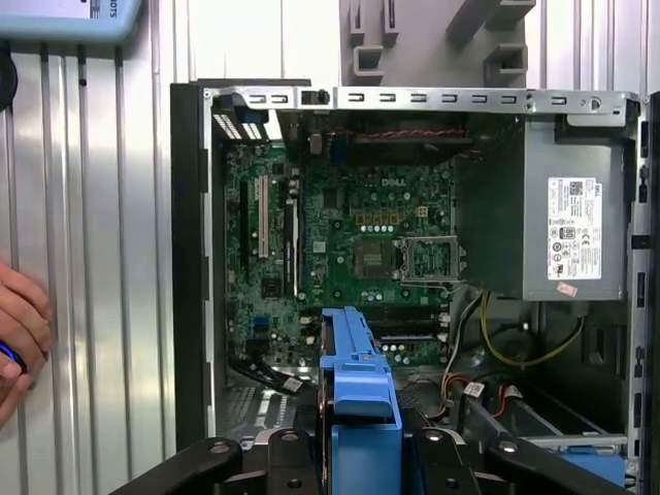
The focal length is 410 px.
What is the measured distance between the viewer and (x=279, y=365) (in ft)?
1.46

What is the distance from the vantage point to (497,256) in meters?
0.35

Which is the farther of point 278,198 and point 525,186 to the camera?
point 278,198

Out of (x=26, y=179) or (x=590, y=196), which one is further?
(x=26, y=179)

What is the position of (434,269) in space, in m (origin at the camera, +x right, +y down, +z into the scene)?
(0.117, 0.019, 0.447)

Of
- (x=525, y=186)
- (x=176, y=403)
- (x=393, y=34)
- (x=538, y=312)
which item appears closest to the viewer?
(x=176, y=403)

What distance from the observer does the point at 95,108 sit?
45.0cm

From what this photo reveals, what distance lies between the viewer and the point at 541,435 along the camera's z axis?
33.0cm

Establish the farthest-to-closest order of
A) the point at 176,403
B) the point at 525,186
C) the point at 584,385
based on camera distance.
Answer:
the point at 584,385 > the point at 525,186 > the point at 176,403

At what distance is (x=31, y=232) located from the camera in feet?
1.48

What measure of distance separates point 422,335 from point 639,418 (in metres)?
0.19

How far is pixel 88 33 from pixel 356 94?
31.4 centimetres

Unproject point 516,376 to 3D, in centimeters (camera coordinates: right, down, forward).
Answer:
(19.8, 13.1, 42.7)

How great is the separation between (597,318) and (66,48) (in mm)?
598

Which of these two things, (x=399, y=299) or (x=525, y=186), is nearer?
(x=525, y=186)

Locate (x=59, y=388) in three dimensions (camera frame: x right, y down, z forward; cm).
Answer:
(-30.2, 15.3, 45.6)

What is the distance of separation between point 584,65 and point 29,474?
2.584ft

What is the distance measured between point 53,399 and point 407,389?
400 millimetres

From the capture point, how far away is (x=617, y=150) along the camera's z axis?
30.9 cm

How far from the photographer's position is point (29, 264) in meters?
0.45

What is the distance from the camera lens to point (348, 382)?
0.432 feet

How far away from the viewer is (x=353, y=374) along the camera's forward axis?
0.14 meters

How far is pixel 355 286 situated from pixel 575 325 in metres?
0.22
